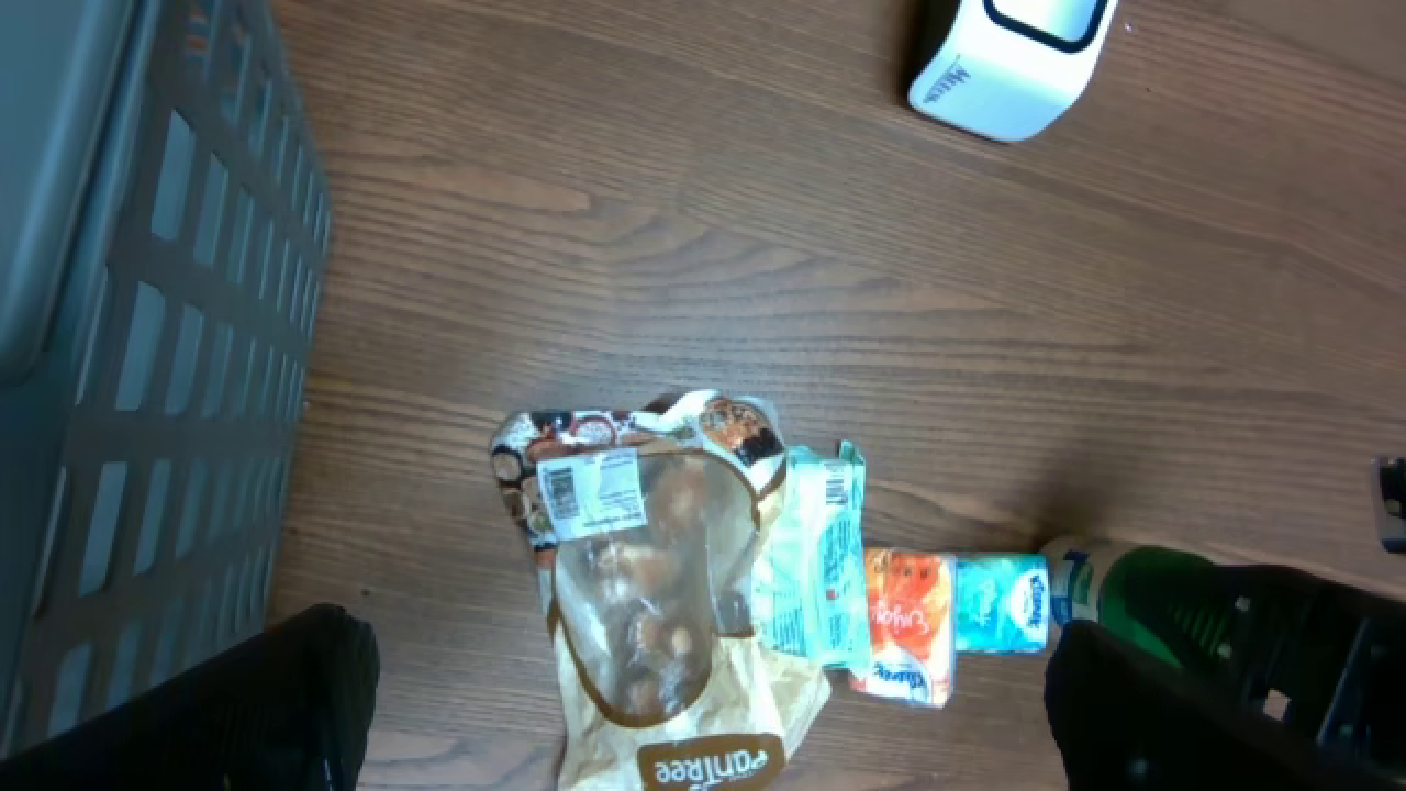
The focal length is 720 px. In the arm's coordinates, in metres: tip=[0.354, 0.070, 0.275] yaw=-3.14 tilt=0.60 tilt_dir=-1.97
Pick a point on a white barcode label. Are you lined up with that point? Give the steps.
White barcode label: pixel (594, 497)
Spot straight below the gripper: (563, 515)
Offset right in the picture: about 0.014 m
Offset up in the picture: about 0.009 m
Picture right, in the arm's axes = (cos(yaw), sin(yaw)) = (cos(-3.14), sin(-3.14)) = (-1.000, -0.002)
Picture up, in the arm's axes = (-sin(yaw), cos(yaw)) = (0.002, -1.000)
Move = offset right * picture right + offset up * picture up = 0.014 * (-1.000, -0.002) + 0.009 * (0.002, -1.000) = (-0.014, -0.009) m
Target = tip + move = (0.354, 0.070) + (-0.014, -0.009) = (0.340, 0.061) m
Distance to move = sqrt((-0.014)^2 + (-0.009)^2) = 0.017 m
Lined up (within 0.02 m)? 0.017 < 0.02, so yes
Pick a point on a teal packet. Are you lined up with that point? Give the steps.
Teal packet: pixel (1002, 581)
Spot straight below the gripper: (563, 515)
Offset right in the picture: about 0.244 m
Offset up in the picture: about -0.038 m
Picture right, in the arm's axes = (cos(yaw), sin(yaw)) = (cos(-3.14), sin(-3.14)) = (-1.000, -0.002)
Picture up, in the arm's axes = (-sin(yaw), cos(yaw)) = (0.002, -1.000)
Move = offset right * picture right + offset up * picture up = 0.244 * (-1.000, -0.002) + (-0.038) * (0.002, -1.000) = (-0.244, 0.038) m
Target = tip + move = (0.354, 0.070) + (-0.244, 0.038) = (0.110, 0.108) m
Distance to move = sqrt((-0.244)^2 + 0.038^2) = 0.247 m
Lined up (within 0.02 m)? 0.247 >= 0.02, so no
